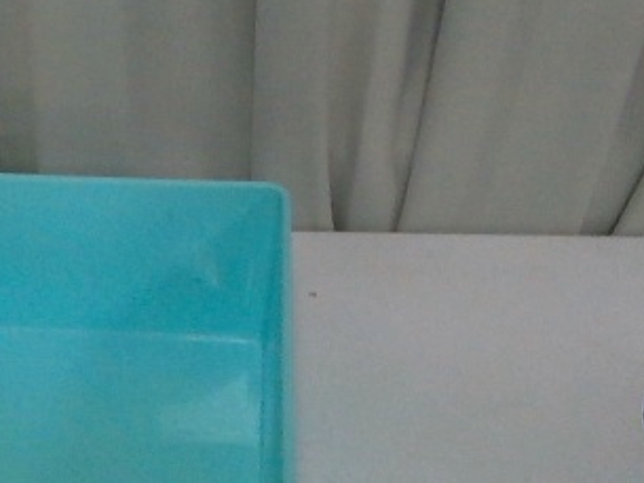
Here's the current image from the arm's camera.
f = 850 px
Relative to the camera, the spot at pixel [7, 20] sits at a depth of 18.9 inches.
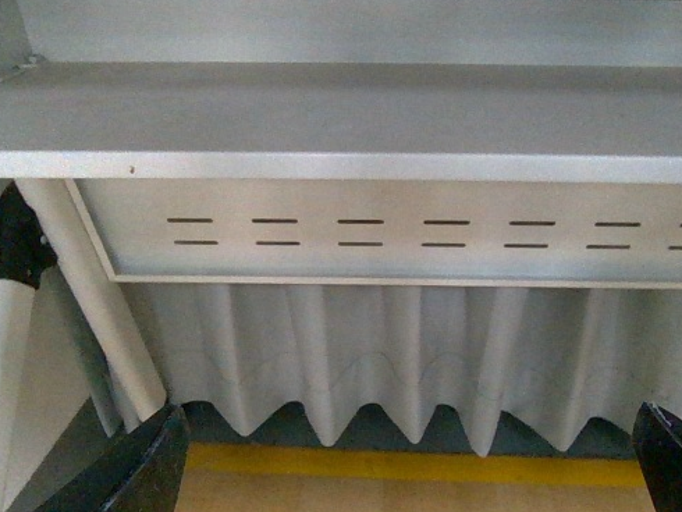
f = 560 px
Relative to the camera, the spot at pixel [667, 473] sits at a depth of 3.4 inches.
